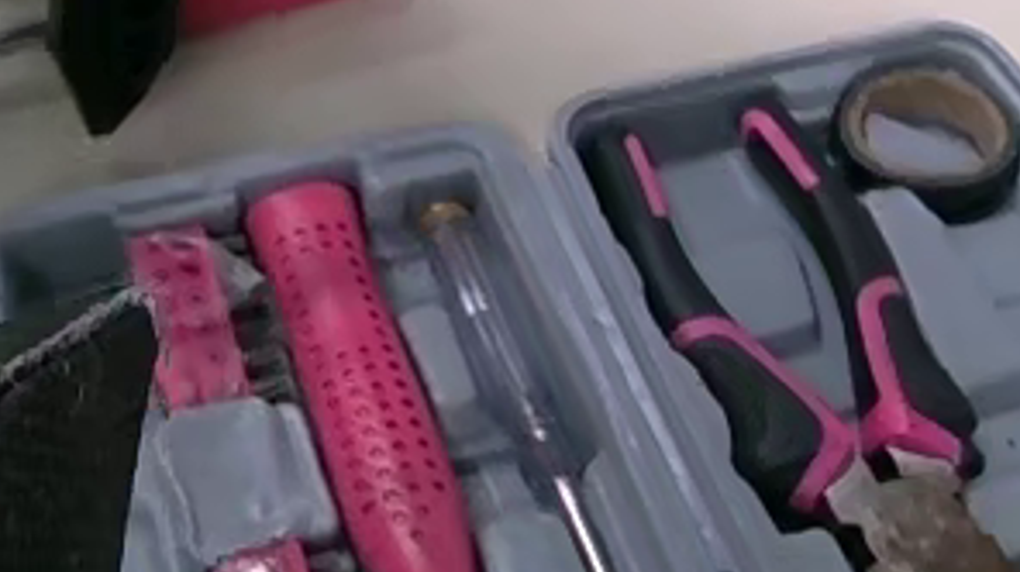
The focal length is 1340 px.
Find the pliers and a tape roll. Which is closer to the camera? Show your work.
Pliers: at (821, 466), depth: about 25.0 cm
Tape roll: at (914, 94), depth: about 32.4 cm
Compare the depths: 25.0 < 32.4
Answer: pliers
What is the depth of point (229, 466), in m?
0.246
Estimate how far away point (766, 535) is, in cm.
24.4
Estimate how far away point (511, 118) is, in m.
0.326
